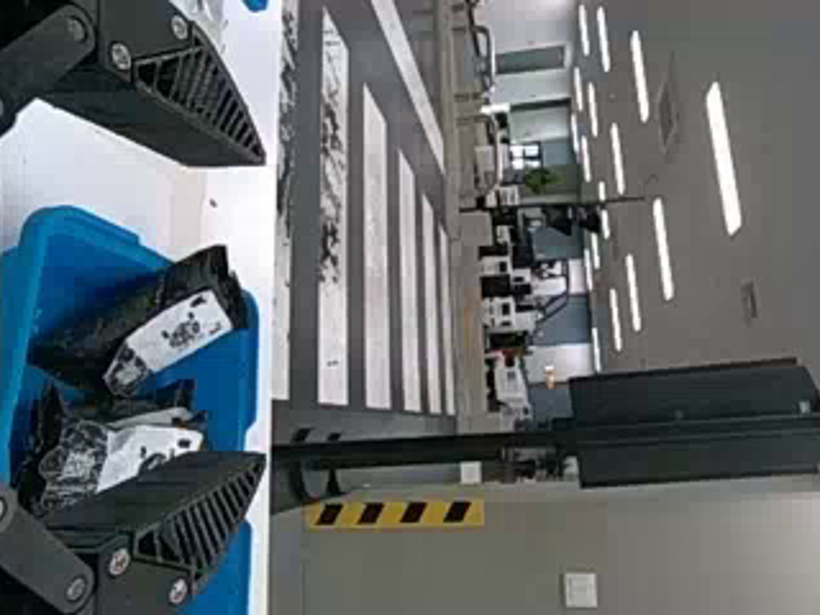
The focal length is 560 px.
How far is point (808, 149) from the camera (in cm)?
324.3
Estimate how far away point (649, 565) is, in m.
2.194
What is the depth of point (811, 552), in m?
2.114
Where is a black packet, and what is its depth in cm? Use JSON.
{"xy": [88, 354], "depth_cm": 37.9}
